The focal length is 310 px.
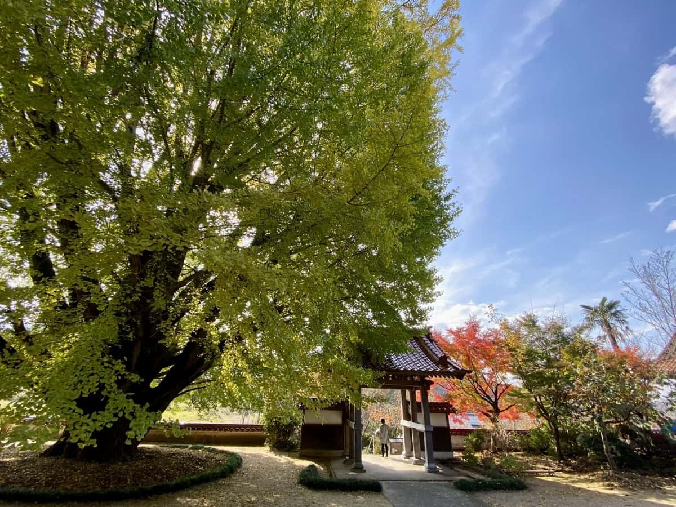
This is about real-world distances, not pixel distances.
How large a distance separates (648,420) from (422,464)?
641cm

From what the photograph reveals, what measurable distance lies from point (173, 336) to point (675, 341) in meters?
19.2

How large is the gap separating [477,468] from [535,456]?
3.76 metres

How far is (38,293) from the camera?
4141mm

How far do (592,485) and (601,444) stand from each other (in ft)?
7.82

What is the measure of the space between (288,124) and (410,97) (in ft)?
5.96

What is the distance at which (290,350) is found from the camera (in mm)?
3809

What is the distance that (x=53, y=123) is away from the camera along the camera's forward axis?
415cm

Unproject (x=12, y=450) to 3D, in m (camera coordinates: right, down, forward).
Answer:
(-8.01, 4.86, 7.51)

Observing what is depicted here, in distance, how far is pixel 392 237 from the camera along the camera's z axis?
12.7ft

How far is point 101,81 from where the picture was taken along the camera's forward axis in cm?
280

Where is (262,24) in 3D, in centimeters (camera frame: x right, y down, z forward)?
(-88, -268, 357)

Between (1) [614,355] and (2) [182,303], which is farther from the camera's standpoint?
(1) [614,355]

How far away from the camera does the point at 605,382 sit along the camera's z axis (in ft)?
27.2

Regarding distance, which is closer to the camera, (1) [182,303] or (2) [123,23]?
(2) [123,23]

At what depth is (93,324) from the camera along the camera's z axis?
3820 millimetres

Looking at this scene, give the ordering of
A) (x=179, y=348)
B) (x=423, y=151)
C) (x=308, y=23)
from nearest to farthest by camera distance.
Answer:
(x=308, y=23), (x=423, y=151), (x=179, y=348)

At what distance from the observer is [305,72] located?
3.39m

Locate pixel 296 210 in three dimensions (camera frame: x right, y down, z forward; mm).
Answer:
(-555, -562, 4039)

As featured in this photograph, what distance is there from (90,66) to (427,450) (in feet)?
36.8

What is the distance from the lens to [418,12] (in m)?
7.41

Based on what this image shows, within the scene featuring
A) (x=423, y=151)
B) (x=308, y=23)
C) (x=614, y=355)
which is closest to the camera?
(x=308, y=23)

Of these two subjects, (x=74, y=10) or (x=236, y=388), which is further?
(x=236, y=388)
